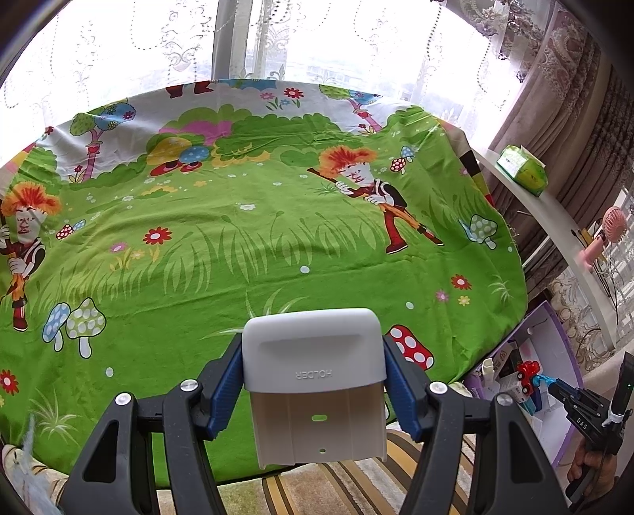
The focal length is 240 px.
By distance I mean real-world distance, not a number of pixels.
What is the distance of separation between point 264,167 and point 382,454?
16.19 inches

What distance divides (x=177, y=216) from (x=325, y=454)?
1.013 feet

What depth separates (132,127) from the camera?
311mm

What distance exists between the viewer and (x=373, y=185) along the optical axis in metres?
0.399

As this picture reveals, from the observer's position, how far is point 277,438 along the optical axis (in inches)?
3.48

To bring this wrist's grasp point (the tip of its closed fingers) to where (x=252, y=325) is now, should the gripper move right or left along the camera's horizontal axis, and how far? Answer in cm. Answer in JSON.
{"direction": "left", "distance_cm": 2.6}

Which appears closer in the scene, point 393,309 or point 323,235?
point 393,309

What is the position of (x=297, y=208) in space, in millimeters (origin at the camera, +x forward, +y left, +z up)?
(327, 21, 90)

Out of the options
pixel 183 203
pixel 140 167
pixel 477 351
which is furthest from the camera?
pixel 140 167

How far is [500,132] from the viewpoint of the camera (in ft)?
1.911

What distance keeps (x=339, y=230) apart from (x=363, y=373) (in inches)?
9.49

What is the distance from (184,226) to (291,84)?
42.4 cm

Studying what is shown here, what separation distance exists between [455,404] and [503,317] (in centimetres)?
30.8

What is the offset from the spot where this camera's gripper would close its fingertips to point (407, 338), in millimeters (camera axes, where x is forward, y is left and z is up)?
(102, -97, -31)

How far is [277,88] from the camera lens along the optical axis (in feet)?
1.400

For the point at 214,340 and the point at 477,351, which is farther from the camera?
the point at 477,351

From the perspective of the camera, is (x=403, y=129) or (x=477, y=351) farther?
(x=403, y=129)

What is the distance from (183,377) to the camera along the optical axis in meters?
0.172

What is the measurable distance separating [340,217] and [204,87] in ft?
1.359

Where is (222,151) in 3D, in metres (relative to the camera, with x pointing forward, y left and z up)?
(0.385, 0.164, 0.224)

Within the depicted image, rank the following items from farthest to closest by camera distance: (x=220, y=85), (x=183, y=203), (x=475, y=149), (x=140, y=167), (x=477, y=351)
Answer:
(x=475, y=149)
(x=220, y=85)
(x=140, y=167)
(x=183, y=203)
(x=477, y=351)

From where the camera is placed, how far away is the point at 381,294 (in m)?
0.261

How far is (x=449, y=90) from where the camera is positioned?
500 millimetres

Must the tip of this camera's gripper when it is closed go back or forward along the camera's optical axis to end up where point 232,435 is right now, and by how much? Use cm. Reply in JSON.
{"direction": "forward", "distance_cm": 2.3}

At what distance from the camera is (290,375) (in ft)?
0.305

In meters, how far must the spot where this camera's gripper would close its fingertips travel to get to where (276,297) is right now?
0.113

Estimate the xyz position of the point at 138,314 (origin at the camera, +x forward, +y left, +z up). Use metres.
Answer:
(0.195, 0.172, -0.040)
